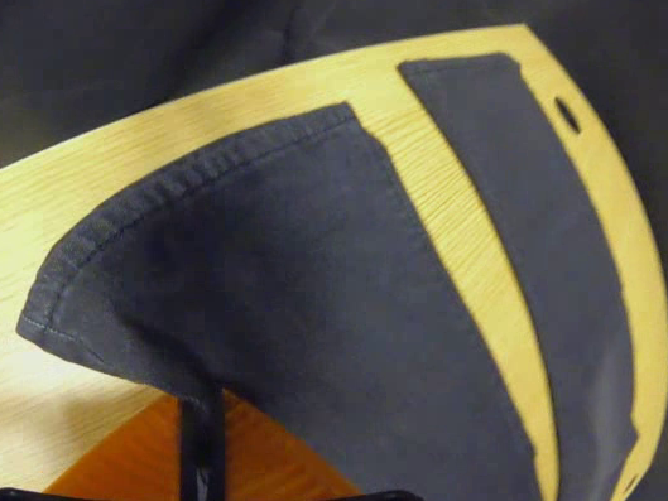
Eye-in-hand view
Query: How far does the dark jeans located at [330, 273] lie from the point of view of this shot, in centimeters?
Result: 18.5 centimeters from the camera.
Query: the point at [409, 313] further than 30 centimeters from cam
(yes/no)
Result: No
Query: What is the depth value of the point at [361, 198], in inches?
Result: I'd say 8.0 inches.
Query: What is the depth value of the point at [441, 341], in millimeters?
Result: It's roughly 215 millimeters from the lens.
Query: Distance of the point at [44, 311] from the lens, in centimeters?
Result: 11.4 centimeters, roughly.
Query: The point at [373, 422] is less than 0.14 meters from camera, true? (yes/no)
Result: No
